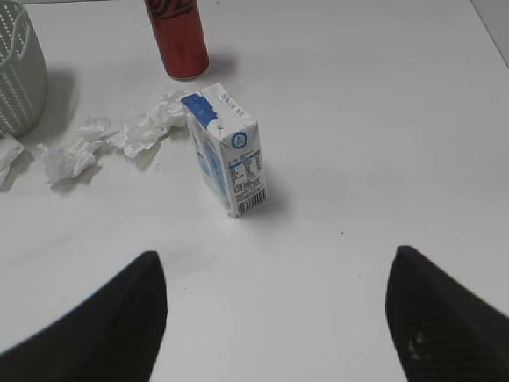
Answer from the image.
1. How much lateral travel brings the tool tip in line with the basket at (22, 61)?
For the basket at (22, 61): 24.6 centimeters left.
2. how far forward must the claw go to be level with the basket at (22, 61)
The basket at (22, 61): 35.1 centimeters.
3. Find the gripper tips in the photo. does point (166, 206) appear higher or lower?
Point (166, 206) is higher in the photo.
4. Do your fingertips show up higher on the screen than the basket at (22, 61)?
No.
